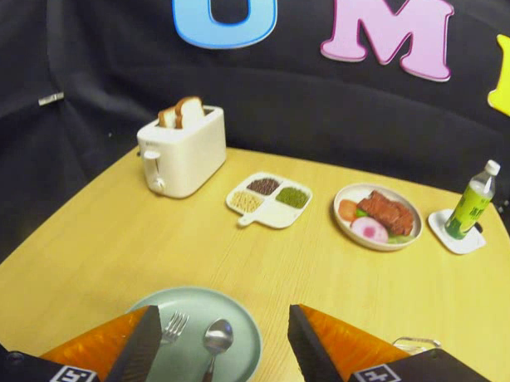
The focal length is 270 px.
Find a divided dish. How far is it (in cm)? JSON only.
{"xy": [270, 199], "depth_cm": 58.2}
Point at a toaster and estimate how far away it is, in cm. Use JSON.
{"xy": [183, 149], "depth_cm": 53.1}
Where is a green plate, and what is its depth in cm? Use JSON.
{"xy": [240, 323], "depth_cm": 34.6}
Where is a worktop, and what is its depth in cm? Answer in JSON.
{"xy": [107, 252], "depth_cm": 47.5}
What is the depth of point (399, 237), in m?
0.467
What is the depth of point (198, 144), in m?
0.575
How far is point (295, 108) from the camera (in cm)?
69.9
